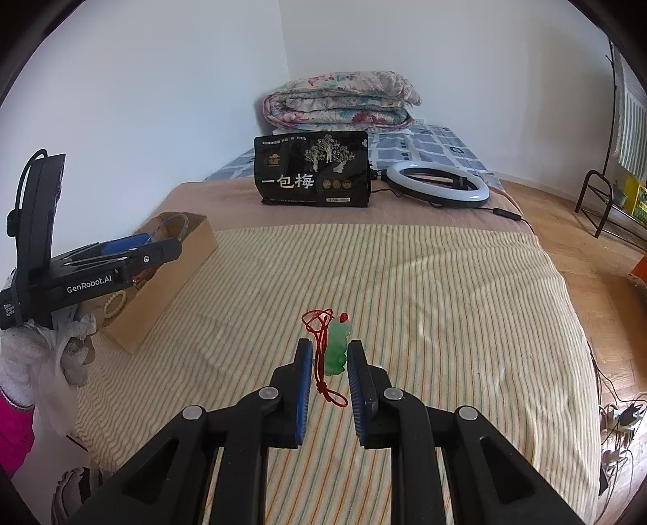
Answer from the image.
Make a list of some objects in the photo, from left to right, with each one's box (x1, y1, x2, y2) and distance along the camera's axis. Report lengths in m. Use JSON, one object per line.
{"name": "brown cardboard box", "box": [86, 212, 217, 353], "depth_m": 0.276}
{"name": "black plastic package", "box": [254, 132, 370, 207], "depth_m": 0.448}
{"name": "folded floral quilt", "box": [263, 71, 421, 133], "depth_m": 0.901}
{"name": "white ring light", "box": [386, 161, 490, 206], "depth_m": 0.437}

